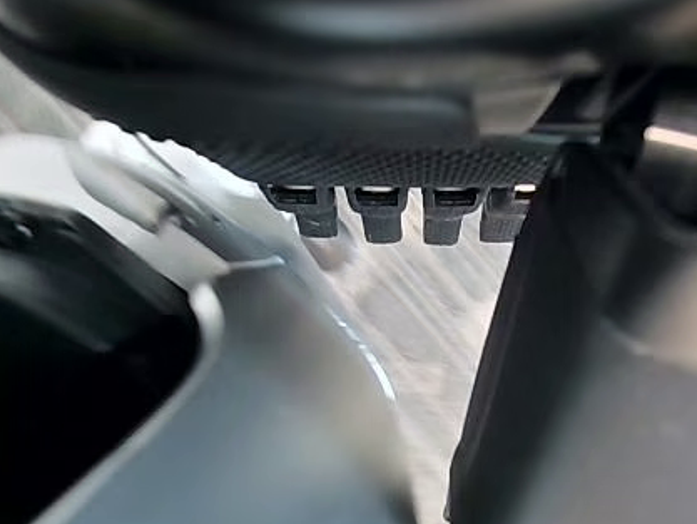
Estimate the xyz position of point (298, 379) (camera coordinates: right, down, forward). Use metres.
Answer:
(-0.010, 0.025, 0.104)

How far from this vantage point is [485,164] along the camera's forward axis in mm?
67

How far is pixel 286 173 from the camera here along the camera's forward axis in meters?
0.076

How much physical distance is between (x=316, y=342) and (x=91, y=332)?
0.167 feet

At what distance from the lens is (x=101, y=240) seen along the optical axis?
0.125m

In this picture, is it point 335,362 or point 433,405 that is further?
point 433,405

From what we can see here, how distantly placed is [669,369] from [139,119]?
61 mm

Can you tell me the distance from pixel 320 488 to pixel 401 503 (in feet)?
0.057

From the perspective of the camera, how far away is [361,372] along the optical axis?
0.127m

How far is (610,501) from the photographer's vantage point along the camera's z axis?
0.148 feet

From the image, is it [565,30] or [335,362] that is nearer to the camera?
[565,30]

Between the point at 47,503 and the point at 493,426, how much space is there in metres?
0.116

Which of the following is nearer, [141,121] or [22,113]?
[141,121]

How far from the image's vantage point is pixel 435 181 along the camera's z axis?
0.076m

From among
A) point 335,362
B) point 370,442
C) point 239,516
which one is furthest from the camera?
point 335,362

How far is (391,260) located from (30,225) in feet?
1.672

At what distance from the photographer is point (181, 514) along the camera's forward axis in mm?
69

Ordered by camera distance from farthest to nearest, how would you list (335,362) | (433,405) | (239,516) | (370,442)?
(433,405), (335,362), (370,442), (239,516)

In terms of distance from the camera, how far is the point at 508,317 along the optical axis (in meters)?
0.059

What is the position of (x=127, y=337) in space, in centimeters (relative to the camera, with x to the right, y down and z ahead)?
(-5.5, 2.0, 13.2)

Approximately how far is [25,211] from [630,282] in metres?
0.122

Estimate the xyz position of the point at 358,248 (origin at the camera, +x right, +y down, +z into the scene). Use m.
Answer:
(0.014, -0.015, 0.619)

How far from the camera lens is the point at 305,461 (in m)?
0.080
